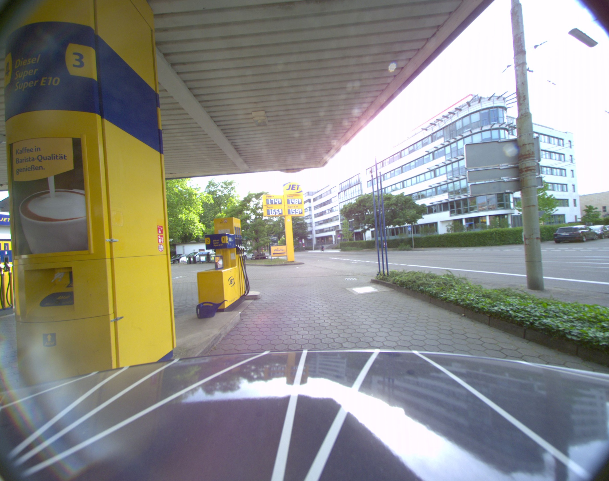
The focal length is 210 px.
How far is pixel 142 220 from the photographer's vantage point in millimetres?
2439

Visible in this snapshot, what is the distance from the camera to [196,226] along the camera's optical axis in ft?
118

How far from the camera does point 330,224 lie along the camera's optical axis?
7265 centimetres

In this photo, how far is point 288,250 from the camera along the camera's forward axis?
20.8 metres

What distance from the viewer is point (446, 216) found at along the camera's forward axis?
118 feet

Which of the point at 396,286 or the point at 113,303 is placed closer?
the point at 113,303

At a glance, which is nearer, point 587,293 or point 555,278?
point 587,293

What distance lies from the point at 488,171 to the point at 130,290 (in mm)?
8577

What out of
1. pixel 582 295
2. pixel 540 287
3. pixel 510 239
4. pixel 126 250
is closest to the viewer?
pixel 126 250

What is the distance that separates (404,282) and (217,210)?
58263 mm

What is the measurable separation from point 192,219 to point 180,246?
4.91 metres

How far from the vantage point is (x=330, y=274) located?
12.5 m

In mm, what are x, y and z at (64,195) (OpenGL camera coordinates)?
(-1996, 391, -1773)

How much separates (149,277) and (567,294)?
9.84 m

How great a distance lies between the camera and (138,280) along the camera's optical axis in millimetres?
2302

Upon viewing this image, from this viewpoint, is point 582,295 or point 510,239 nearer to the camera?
point 582,295

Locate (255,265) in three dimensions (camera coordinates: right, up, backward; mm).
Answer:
(-4699, -2157, -20219)

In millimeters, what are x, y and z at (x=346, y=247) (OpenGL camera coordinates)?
(8177, -944, -42362)

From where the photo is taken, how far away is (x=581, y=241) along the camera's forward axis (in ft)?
67.4

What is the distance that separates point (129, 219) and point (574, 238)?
33085 mm

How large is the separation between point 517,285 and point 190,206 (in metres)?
42.9

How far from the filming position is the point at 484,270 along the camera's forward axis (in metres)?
10.8

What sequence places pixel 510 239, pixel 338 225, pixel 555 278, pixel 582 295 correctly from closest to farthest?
1. pixel 582 295
2. pixel 555 278
3. pixel 510 239
4. pixel 338 225
